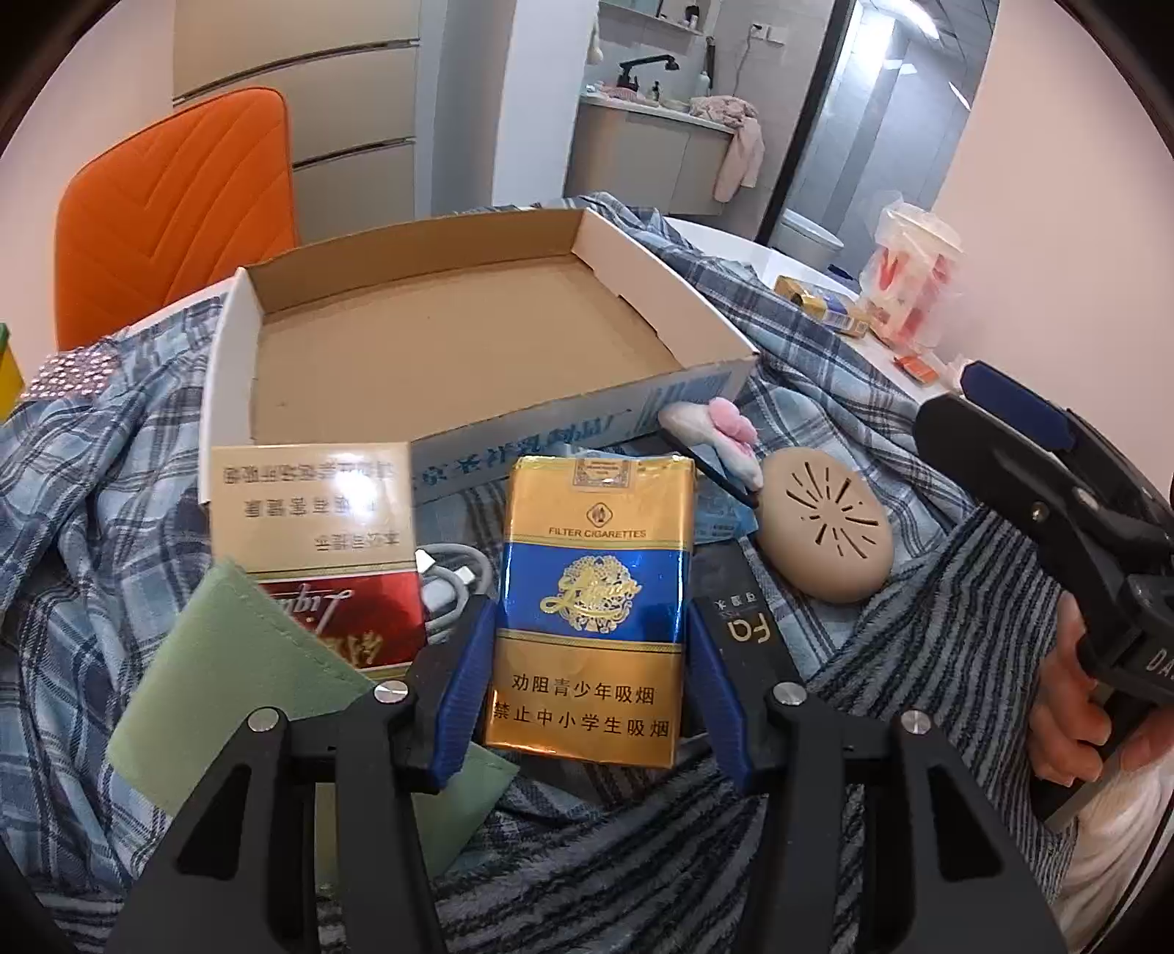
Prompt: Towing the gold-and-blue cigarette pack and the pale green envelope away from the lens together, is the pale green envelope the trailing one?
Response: Yes

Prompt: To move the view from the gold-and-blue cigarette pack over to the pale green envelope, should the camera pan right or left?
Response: Left

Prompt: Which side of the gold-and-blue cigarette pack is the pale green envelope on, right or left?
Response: Left

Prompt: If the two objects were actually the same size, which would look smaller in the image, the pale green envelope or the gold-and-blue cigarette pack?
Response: The gold-and-blue cigarette pack

